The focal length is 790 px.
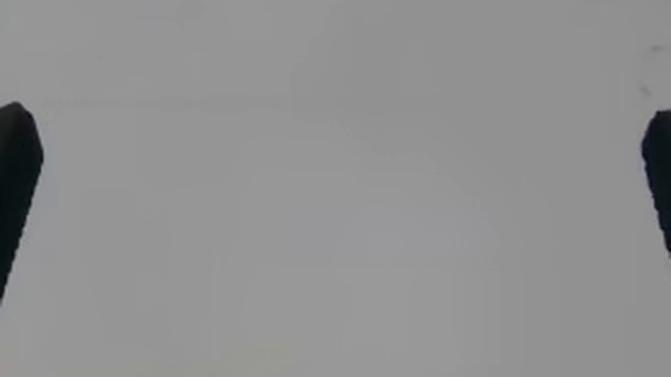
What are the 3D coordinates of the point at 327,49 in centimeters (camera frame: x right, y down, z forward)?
(-0.5, -6.8, 38.4)

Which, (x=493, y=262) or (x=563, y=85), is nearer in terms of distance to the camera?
(x=493, y=262)

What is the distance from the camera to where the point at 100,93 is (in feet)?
1.126

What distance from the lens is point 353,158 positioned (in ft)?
1.079

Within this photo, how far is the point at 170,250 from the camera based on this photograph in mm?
283

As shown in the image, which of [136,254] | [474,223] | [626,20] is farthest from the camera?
[626,20]

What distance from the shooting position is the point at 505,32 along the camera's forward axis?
16.08 inches

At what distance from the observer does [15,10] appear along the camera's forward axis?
384mm

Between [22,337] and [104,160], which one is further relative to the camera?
[104,160]

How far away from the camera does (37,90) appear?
34.1 cm

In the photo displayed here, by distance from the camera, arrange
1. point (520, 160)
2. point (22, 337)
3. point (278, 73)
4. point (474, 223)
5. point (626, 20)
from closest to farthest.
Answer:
point (22, 337) < point (474, 223) < point (520, 160) < point (278, 73) < point (626, 20)

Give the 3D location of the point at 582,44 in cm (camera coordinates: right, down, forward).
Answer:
(12.6, -7.4, 40.7)

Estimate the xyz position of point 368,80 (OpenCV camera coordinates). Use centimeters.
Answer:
(1.5, -5.1, 36.9)

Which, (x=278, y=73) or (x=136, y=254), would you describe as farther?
(x=278, y=73)

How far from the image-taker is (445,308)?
0.279m

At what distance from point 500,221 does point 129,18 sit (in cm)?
20.9

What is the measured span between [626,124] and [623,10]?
10.2 cm

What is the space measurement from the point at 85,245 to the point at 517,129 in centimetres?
19.2

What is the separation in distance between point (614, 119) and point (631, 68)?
0.045 m

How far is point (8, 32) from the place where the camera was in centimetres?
37.0

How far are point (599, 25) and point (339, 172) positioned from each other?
0.618 ft

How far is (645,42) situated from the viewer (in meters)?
0.414
